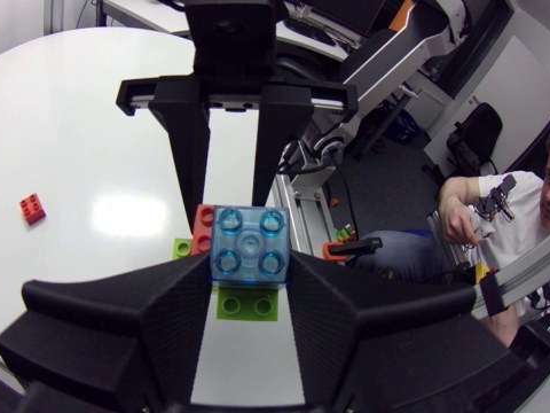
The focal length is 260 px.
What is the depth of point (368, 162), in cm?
198.0
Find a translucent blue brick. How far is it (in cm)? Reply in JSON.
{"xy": [252, 243], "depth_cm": 9.9}
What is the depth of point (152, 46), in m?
0.641
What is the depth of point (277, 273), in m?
0.091
